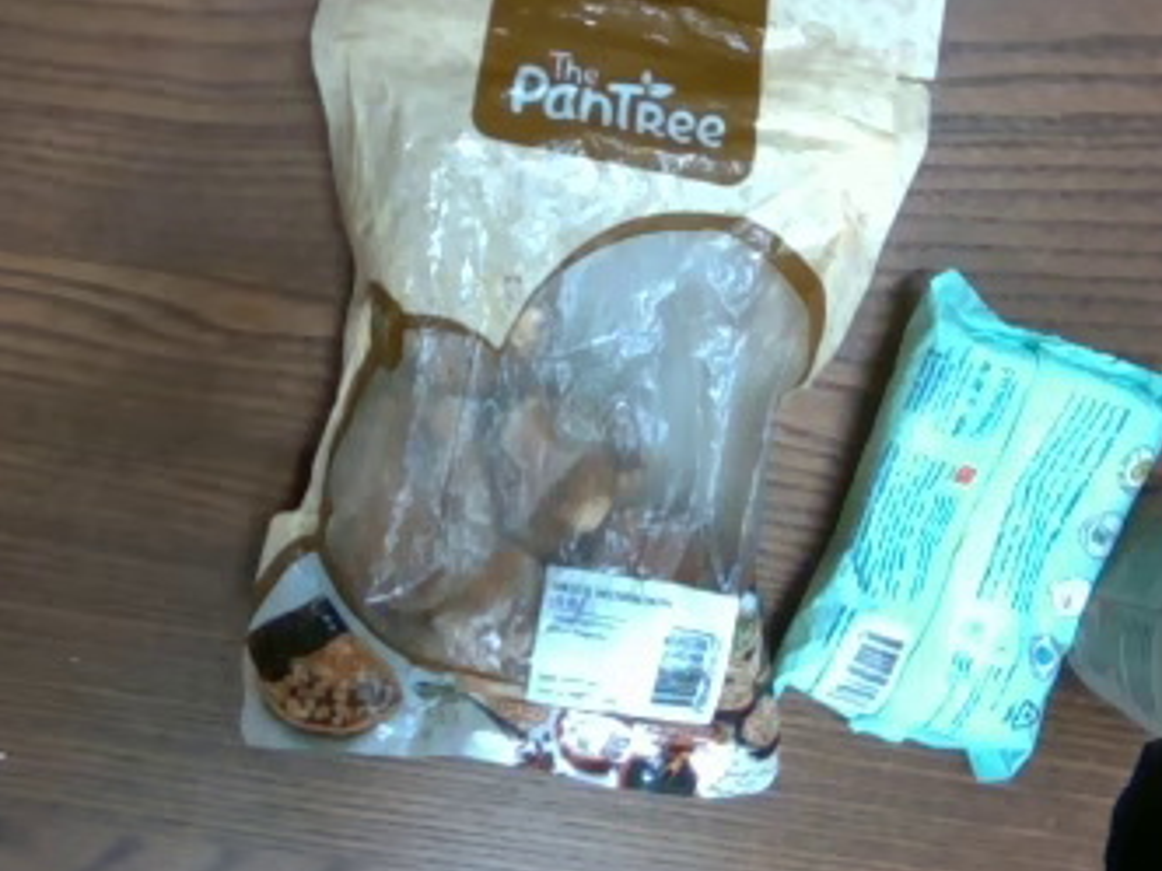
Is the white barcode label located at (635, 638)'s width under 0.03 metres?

Nope

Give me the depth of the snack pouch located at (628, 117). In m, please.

0.277

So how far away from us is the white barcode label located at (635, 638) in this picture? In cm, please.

28.6

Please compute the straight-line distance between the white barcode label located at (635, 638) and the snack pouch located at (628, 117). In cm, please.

12.9

